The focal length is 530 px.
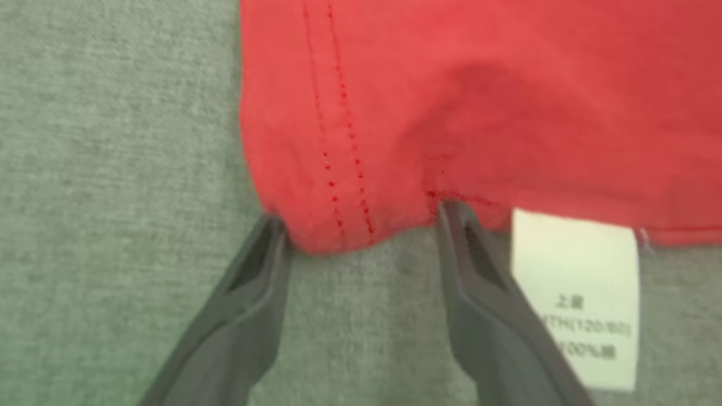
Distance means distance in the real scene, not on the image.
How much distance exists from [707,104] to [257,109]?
0.120 metres

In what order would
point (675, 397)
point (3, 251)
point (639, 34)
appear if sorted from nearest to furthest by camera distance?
point (3, 251) < point (675, 397) < point (639, 34)

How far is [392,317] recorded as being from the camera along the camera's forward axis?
100 millimetres

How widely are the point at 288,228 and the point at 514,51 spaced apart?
0.233 feet

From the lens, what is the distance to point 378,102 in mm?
116

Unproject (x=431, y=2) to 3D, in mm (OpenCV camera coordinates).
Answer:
(17, -50, 130)

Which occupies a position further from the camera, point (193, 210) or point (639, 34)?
point (639, 34)

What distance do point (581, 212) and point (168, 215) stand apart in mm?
92

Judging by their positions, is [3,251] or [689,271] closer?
[3,251]

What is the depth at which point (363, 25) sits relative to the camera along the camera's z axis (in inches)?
4.89

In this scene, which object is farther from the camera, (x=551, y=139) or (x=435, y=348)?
(x=551, y=139)

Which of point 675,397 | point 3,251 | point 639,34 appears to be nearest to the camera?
point 3,251

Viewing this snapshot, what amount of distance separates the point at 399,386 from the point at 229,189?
1.95 inches

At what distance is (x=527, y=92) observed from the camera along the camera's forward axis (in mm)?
123

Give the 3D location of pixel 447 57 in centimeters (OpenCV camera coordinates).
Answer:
(2.0, -3.3, 12.0)

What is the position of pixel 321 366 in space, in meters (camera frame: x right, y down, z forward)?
(-0.007, 0.029, 0.095)

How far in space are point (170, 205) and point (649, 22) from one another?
0.443 feet

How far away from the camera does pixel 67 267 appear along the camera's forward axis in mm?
90

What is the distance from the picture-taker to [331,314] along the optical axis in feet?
0.320

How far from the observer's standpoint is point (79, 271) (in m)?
0.091

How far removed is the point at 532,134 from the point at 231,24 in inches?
2.88

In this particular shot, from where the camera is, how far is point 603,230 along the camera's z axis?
0.124 meters

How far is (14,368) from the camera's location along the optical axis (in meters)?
0.084
